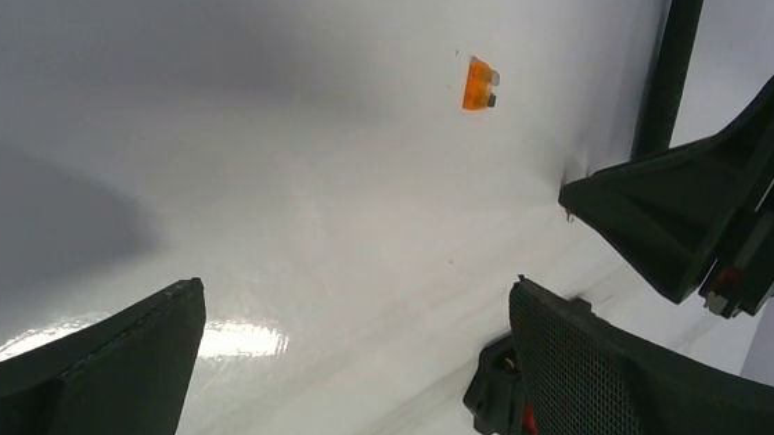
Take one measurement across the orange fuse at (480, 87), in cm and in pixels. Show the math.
True span ~ 2.0 cm
Opposite edges: (477, 110), (485, 62)
Span in the image = sqrt((485 - 477)**2 + (110 - 62)**2) = 49 px
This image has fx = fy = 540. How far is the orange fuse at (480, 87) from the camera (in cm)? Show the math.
Distance = focal length * true span / span in the image = 540 * 2.0 / 49 = 22.0 cm
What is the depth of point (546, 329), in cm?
12.1
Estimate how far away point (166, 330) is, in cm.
12.3
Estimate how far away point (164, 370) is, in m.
0.121
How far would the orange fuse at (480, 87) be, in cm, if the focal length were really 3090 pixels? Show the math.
Distance = focal length * true span / span in the image = 3090 * 2.0 / 49 = 126.1 cm
